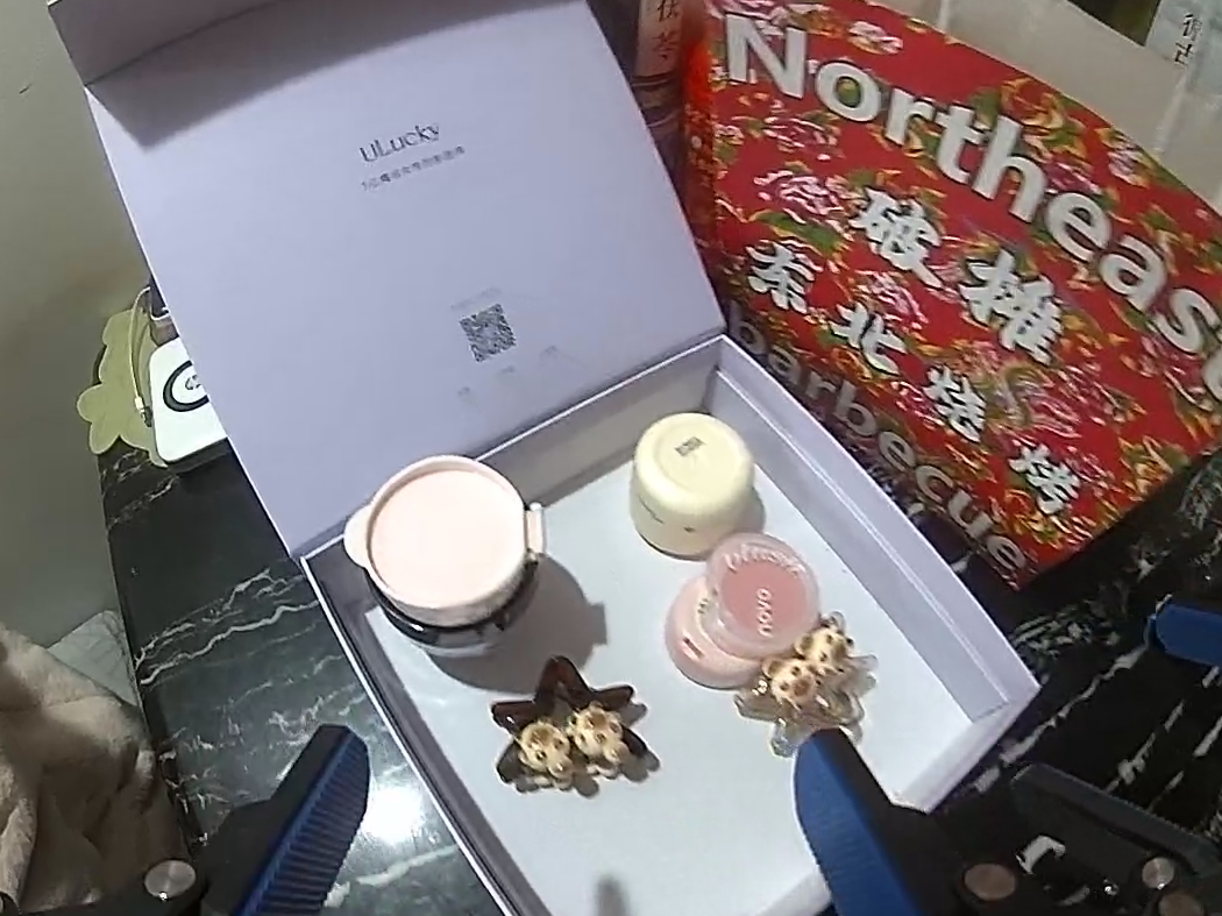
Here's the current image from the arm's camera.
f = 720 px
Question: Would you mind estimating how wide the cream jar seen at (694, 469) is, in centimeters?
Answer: Around 5.2 cm

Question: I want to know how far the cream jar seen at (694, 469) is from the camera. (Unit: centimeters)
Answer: Around 30.2 cm

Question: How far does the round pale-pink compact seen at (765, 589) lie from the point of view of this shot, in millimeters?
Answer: Around 295 mm

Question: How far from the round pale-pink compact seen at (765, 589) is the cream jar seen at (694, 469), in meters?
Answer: Around 0.059 m

